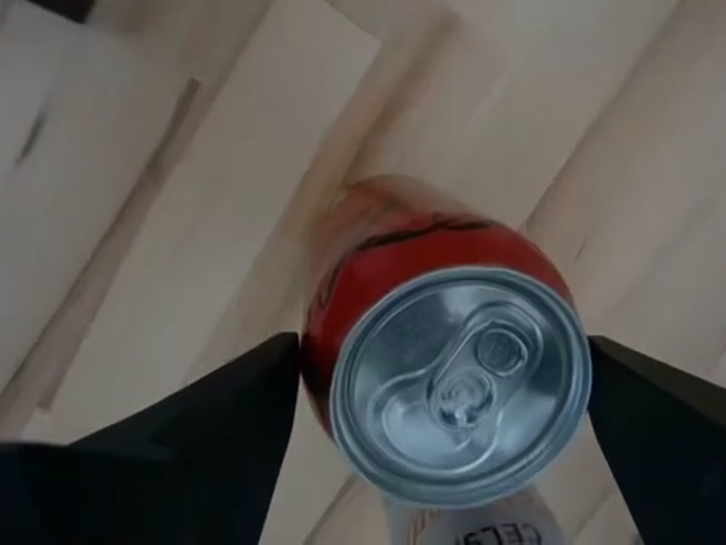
| point (x=126, y=332) z-depth | 212 mm |
| d(point (x=29, y=397), point (x=501, y=37)) | 245 mm |
| depth reading for point (x=501, y=37) | 192 mm |
| sensor-to-point (x=144, y=239) distance | 203 mm |
| depth to point (x=29, y=397) | 216 mm |
